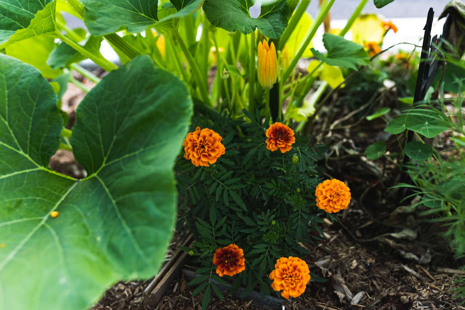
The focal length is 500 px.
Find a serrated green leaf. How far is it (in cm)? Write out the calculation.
Location: (342, 52)
Edge pixels: (310, 49), (369, 60)
Size in the image = √((369 - 310)² + (60 - 49)²) = 60 px
True size ≈ 9.9 cm
Distance from the camera = focal length × true size / size in the image = 500 × 9.9 / 60 = 82.5 cm
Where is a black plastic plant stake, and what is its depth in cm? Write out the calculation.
Location: (420, 88)
Edge pixels: (400, 200), (432, 9)
Size in the image = √((432 - 400)² + (200 - 9)²) = 194 px
True size ≈ 29.2 cm
Distance from the camera = focal length × true size / size in the image = 500 × 29.2 / 194 = 75.3 cm
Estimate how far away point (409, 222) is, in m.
0.837
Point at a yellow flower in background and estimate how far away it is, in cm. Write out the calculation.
Location: (267, 64)
Edge pixels: (264, 40), (267, 88)
Size in the image = √((267 - 264)² + (88 - 40)²) = 48 px
True size ≈ 7.3 cm
Distance from the camera = focal length × true size / size in the image = 500 × 7.3 / 48 = 76.0 cm
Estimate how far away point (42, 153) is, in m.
0.680
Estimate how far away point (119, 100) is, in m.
0.639
